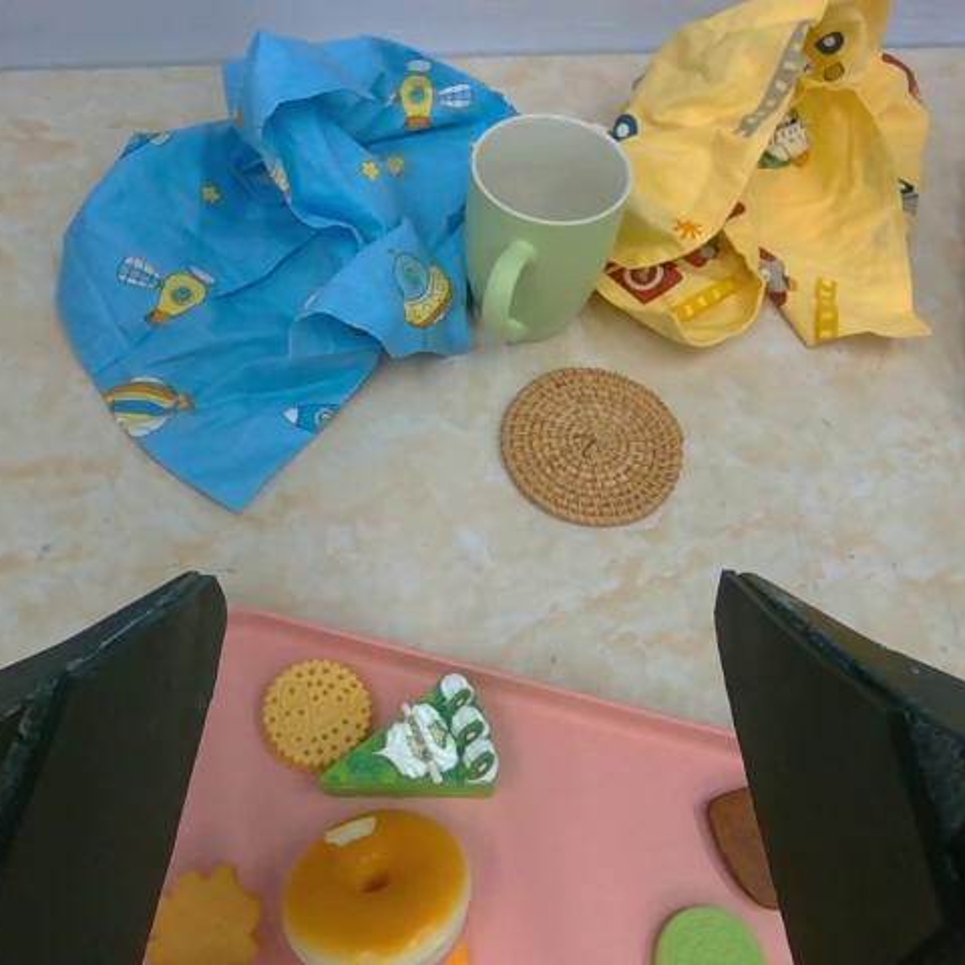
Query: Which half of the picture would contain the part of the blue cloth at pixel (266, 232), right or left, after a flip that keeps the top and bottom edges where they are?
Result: right
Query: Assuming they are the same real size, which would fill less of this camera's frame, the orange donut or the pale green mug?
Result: the pale green mug
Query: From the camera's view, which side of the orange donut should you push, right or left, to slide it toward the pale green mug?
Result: left
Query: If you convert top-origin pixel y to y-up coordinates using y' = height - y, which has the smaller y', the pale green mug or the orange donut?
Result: the orange donut
